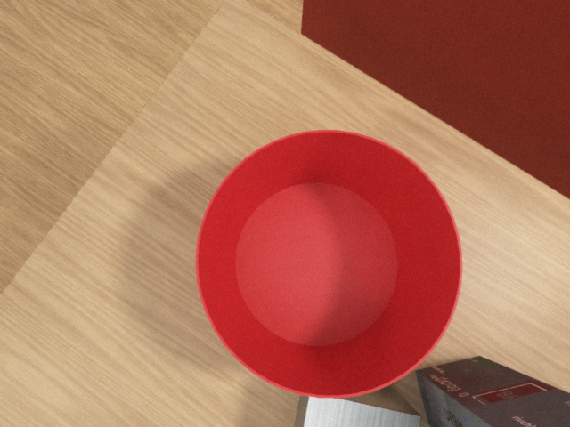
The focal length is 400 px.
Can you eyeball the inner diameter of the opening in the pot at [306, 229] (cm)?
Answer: About 18.1 cm
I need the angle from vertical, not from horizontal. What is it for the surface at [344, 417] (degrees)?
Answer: About 90°
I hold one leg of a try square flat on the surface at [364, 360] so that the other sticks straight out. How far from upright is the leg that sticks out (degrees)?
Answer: About 83°
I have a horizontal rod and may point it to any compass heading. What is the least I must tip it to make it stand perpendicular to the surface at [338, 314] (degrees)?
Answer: About 90°
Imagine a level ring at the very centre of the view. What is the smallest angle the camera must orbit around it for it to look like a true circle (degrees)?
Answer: About 9°
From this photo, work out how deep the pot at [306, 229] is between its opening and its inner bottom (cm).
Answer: About 10.8 cm
